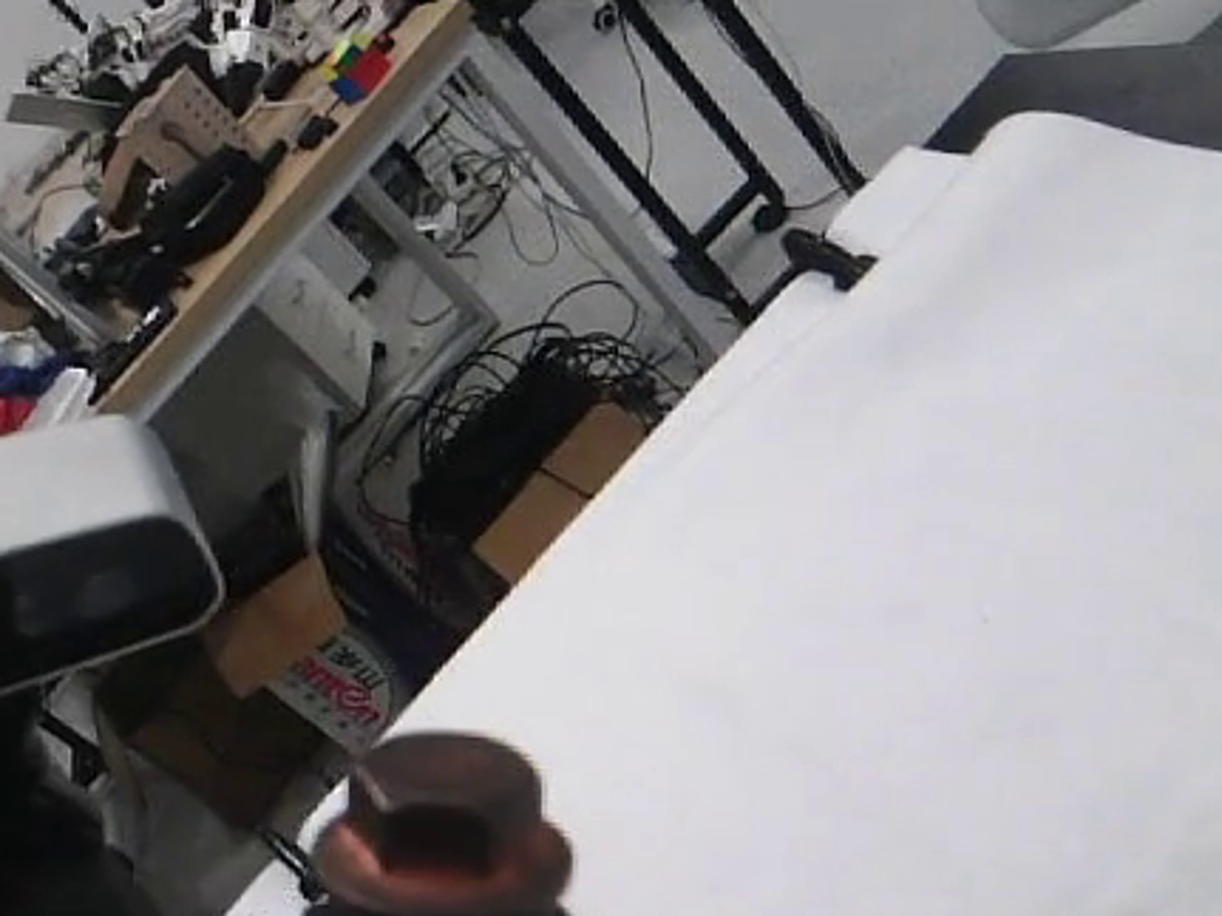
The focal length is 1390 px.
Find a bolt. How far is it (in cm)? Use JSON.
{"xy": [446, 838], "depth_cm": 11.0}
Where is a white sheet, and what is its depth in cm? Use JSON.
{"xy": [937, 735], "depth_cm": 48.1}
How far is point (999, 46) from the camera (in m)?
2.161
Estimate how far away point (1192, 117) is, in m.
0.588
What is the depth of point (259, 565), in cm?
206.7
